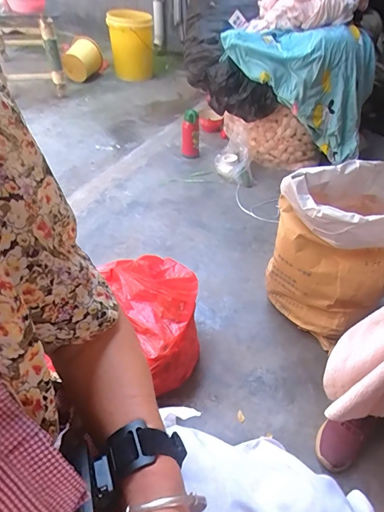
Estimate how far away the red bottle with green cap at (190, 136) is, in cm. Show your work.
Edges: (190, 108), (190, 158)
Real span ≈ 21.3 cm
Apparent span = 158 − 108 = 50 px
Focal length ≈ 360 px
Distance = focal length × real span ÷ apparent span = 360 × 21.3 ÷ 50 = 153.4 cm
